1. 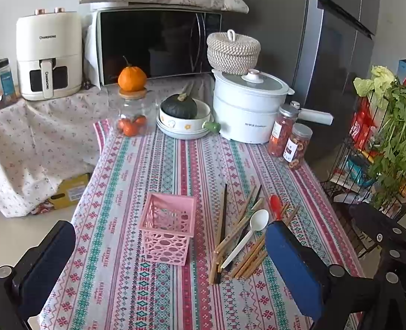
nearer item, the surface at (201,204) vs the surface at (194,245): the surface at (194,245)
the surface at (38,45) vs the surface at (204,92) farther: the surface at (204,92)
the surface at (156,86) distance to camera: 802 millimetres
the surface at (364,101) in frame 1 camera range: 526 millimetres
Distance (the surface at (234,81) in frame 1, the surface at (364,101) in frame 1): 401 millimetres
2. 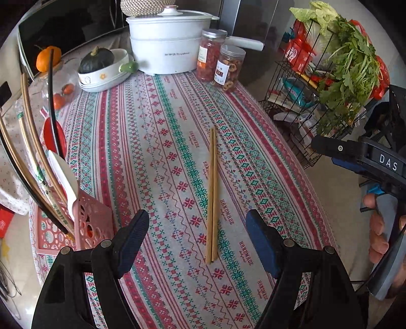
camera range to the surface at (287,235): 212 millimetres
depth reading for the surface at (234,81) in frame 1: 620 millimetres
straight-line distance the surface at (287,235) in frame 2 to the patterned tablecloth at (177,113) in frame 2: 314 millimetres
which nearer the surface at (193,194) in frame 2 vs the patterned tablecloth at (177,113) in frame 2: the surface at (193,194) in frame 2
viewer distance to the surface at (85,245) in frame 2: 110 millimetres
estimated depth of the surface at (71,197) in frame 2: 107 millimetres
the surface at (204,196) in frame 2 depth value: 239 millimetres
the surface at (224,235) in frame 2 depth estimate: 213 millimetres
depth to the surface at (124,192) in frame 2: 227 millimetres
